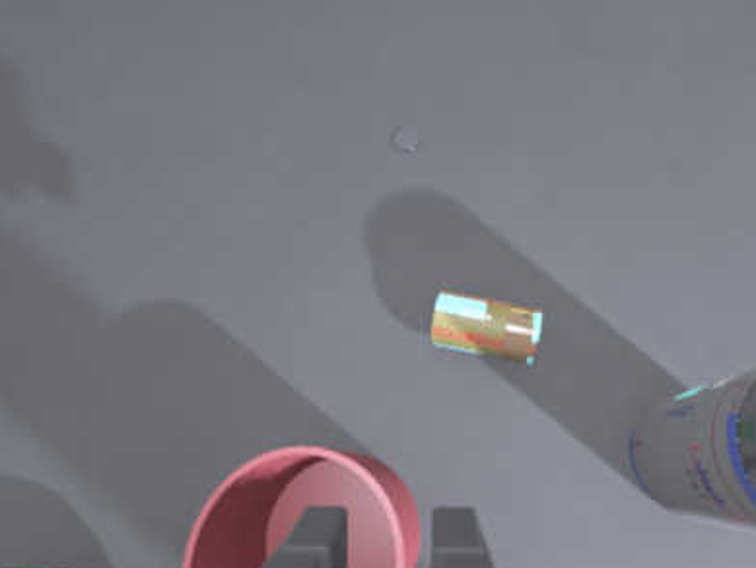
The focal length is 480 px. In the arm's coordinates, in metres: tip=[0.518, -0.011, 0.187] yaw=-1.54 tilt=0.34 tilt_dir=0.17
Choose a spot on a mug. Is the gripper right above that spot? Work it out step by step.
Mug: pixel (271, 512)
Spot straight below the gripper: (431, 503)
Offset right in the image ≈ -0.091 m
Offset up in the image ≈ -0.005 m
Image right, in the arm's axes = (cos(yaw), sin(yaw)) = (cos(-1.54), sin(-1.54)) = (0.031, -1.000)
Image up, in the arm's axes = (-sin(yaw), cos(yaw)) = (1.000, 0.031)
Move = offset right × image right + offset up × image up = -0.091 × (0.031, -1.000) + (-0.005) × (1.000, 0.031) = (-0.008, 0.091) m
Target = tip + move = (0.518, -0.011) + (-0.008, 0.091) = (0.510, 0.080) m
Distance to move = √((-0.008)² + 0.091²) = 0.091 m
Lined up (within 0.02 m)? 0.091 ≥ 0.02, so no
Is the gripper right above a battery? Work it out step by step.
Battery: pixel (486, 327)
Spot straight below the gripper: (431, 503)
Offset right in the image ≈ 0.032 m
Offset up in the image ≈ 0.095 m
Image right, in the arm's axes = (cos(yaw), sin(yaw)) = (cos(-1.54), sin(-1.54)) = (0.031, -1.000)
Image up, in the arm's axes = (-sin(yaw), cos(yaw)) = (1.000, 0.031)
Move = offset right × image right + offset up × image up = 0.032 × (0.031, -1.000) + 0.095 × (1.000, 0.031) = (0.096, -0.029) m
Target = tip + move = (0.518, -0.011) + (0.096, -0.029) = (0.614, -0.040) m
Distance to move = √(0.096² + (-0.029)²) = 0.100 m
Lined up (within 0.02 m)? 0.100 ≥ 0.02, so no
